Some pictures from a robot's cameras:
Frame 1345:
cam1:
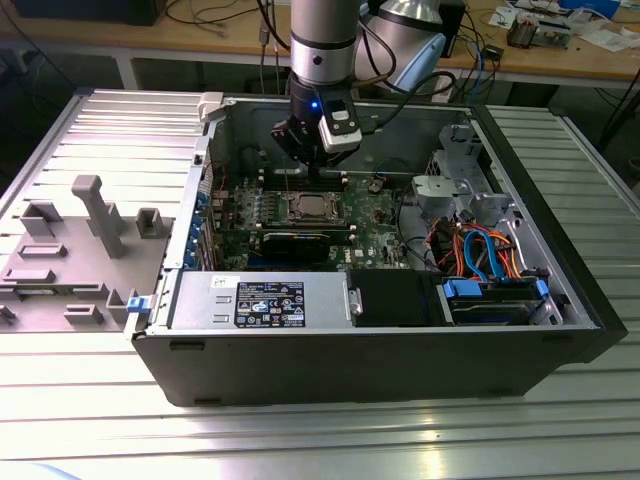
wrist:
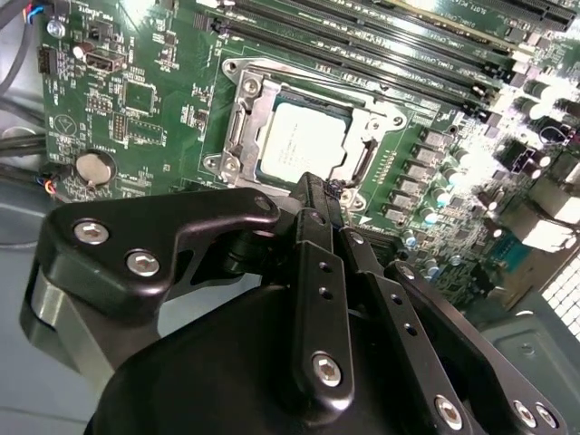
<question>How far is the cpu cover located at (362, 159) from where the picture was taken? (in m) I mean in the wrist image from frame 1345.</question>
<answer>0.205 m</answer>
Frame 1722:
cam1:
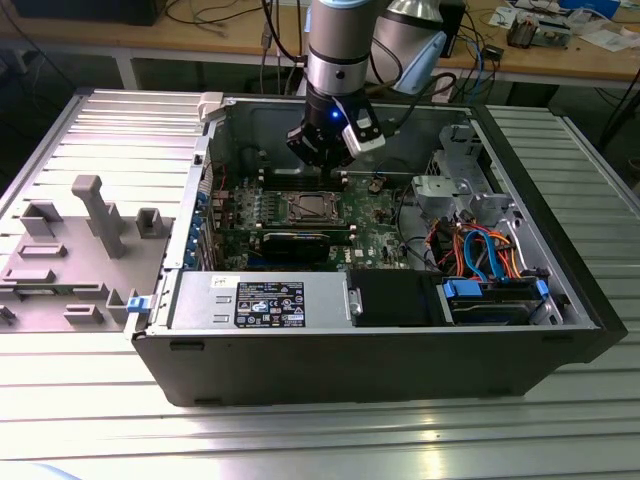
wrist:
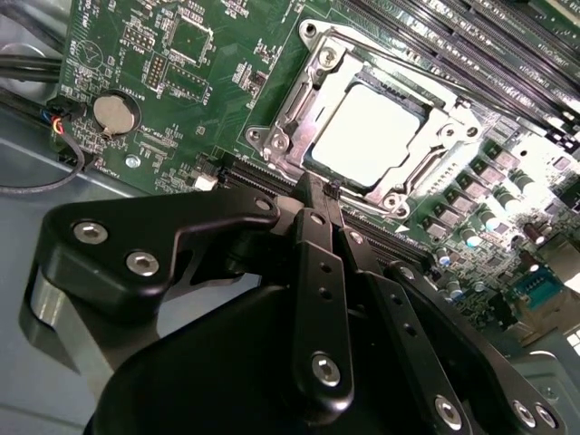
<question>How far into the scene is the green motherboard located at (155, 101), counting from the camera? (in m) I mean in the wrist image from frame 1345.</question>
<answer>0.195 m</answer>
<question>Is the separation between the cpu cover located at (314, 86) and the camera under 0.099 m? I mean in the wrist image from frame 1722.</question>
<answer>no</answer>
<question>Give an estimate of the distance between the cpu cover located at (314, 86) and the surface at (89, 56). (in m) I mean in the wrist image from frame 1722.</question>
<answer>0.106 m</answer>
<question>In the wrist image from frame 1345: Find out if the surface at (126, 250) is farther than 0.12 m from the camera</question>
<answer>no</answer>
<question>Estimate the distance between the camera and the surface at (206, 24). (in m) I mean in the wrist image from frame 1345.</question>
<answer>0.158 m</answer>
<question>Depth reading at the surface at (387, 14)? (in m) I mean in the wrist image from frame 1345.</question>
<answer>0.168 m</answer>
